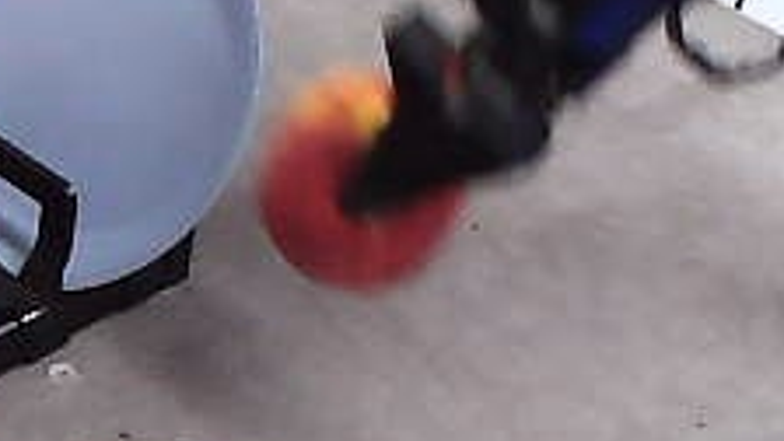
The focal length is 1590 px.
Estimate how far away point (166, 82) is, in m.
0.688
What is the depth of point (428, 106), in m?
0.502
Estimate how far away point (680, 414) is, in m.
0.764
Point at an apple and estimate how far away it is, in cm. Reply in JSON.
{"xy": [320, 145], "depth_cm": 55.8}
